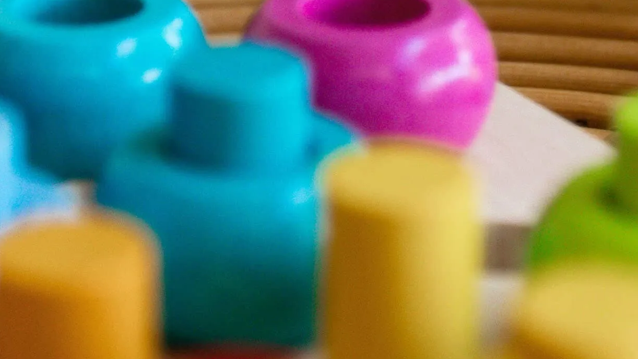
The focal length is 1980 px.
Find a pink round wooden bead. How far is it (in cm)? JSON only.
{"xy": [388, 53], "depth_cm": 32.3}
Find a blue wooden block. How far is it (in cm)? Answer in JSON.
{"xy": [232, 196], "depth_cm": 27.6}
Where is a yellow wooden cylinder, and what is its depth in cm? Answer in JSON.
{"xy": [398, 300], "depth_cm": 25.5}
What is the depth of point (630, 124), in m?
0.267
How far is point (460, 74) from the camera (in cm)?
33.1
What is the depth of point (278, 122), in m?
0.280
